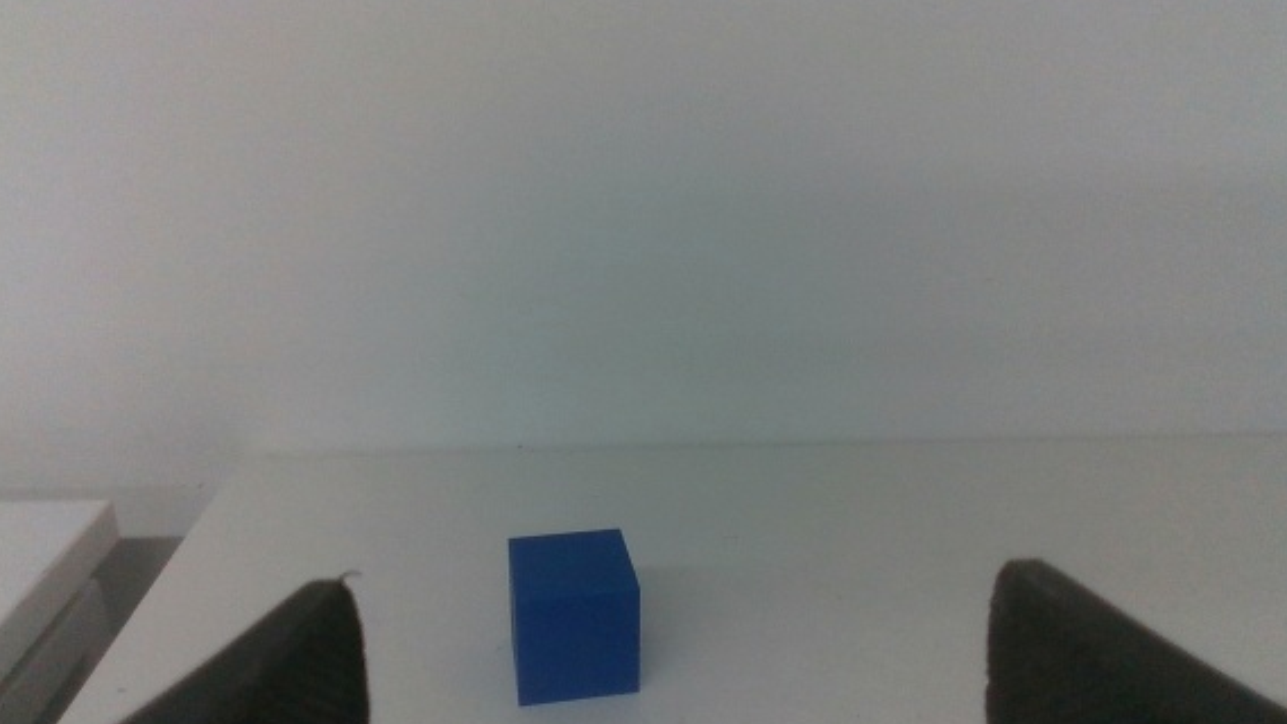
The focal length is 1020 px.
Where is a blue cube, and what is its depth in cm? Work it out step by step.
Pixel: (575, 578)
Edge pixels: (569, 535), (582, 697)
Apparent size = √((582 - 569)² + (697 - 535)²) = 163 px
Physical size ≈ 6.7 cm
Distance from the camera = focal length · physical size / apparent size = 1020 · 6.7 / 163 = 41.9 cm
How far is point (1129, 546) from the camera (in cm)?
54.6
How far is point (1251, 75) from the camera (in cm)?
58.6
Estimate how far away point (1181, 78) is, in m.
0.585
